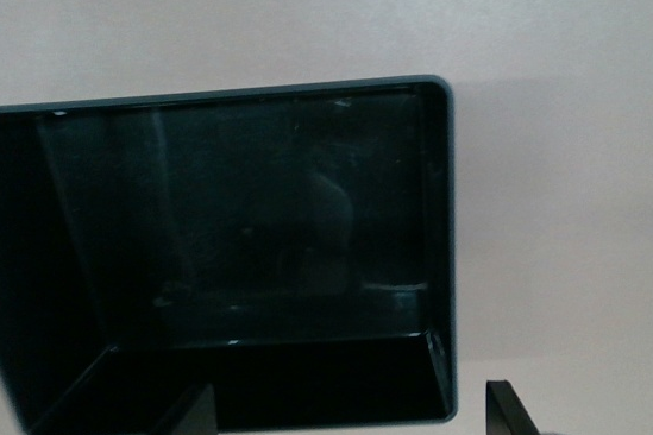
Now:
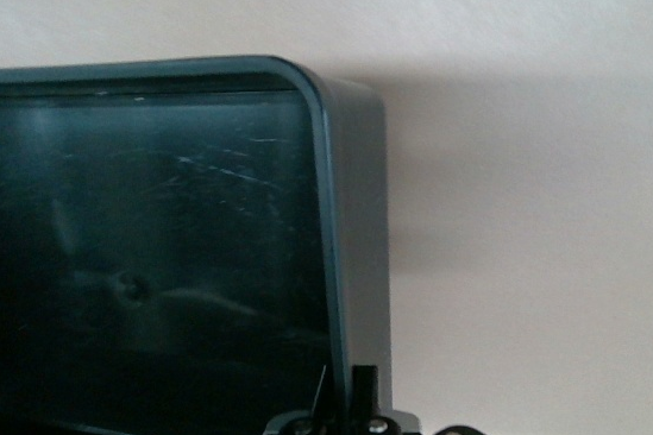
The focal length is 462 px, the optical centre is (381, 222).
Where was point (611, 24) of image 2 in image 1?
[561, 4]
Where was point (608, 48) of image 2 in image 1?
[560, 22]
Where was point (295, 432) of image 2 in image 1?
on the gripper
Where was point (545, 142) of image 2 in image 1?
[518, 97]
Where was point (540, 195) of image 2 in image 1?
[517, 140]
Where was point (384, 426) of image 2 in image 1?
on the gripper
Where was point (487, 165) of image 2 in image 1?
[475, 119]
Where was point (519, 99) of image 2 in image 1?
[496, 64]
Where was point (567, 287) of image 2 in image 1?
[544, 214]
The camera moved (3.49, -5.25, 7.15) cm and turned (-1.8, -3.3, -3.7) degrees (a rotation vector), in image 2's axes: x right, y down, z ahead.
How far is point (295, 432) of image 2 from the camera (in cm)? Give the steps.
Match in image 1: it moves with the camera, so can't triangulate
Estimated depth: about 11.5 cm
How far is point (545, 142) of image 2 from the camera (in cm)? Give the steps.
Match in image 1: (518, 97)
Lens distortion: small
Without the rotation = (518, 97) rotated by (1.8, 3.3, 3.7) degrees = (557, 89)
Parallax in y = 89 - 142 = -53 px
Pixels from centre = 89 - 222 = -133 px
Depth = (focal length * move down - pixels from centre * move ahead) / parallax = (462 * (-5.25) - (-133) * 7.15) / (-53) = (-2425.5 - (-950.95)) / (-53) = -1474.55 / (-53) = 27.8 cm
